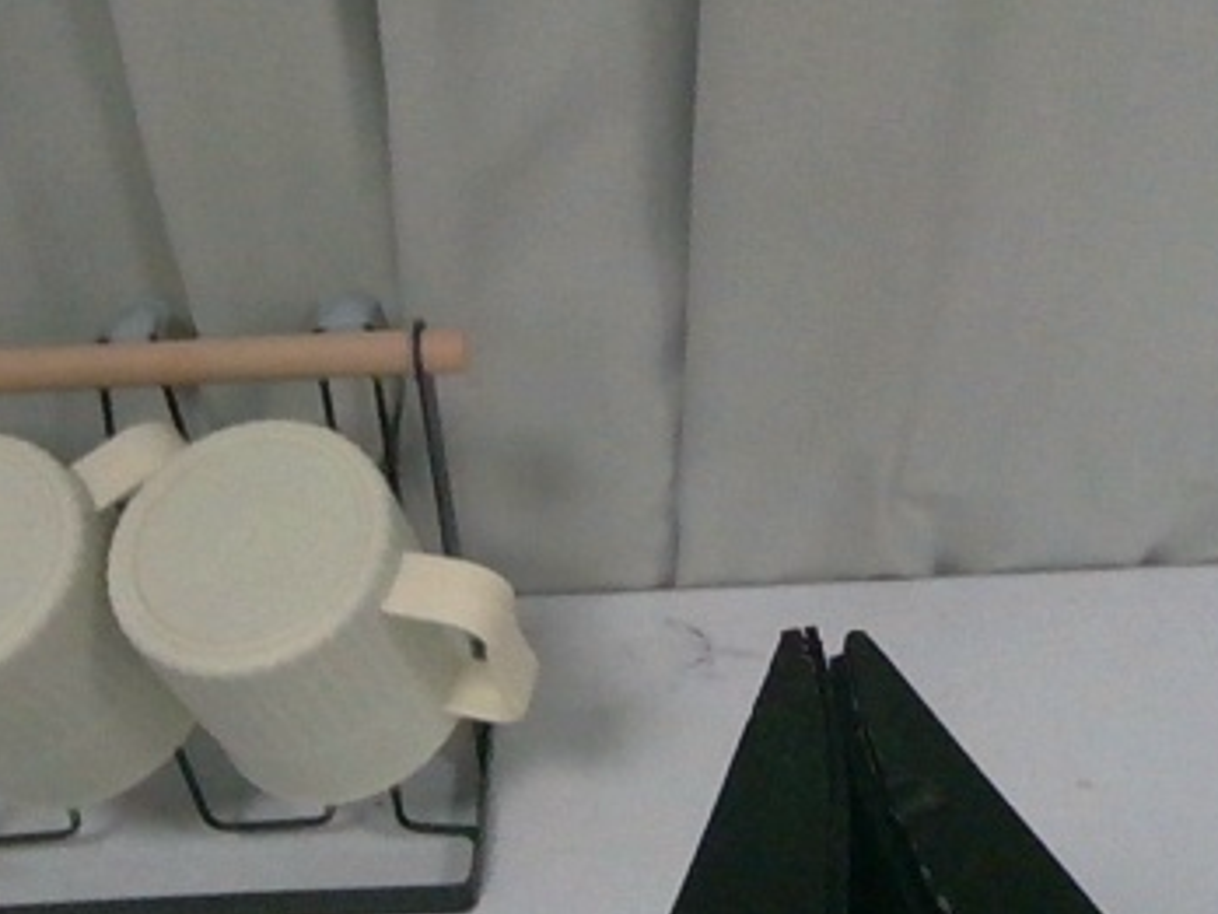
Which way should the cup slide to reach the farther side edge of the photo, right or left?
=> Right.
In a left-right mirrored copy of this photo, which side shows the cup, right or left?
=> Right.
